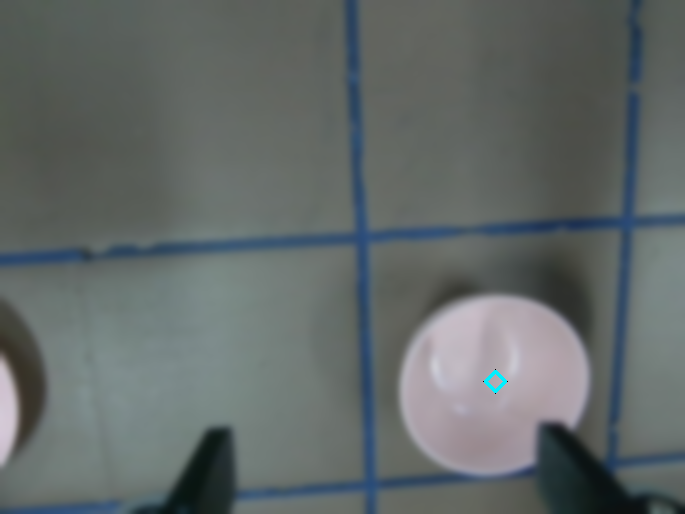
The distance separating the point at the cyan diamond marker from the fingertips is 0.32 m.
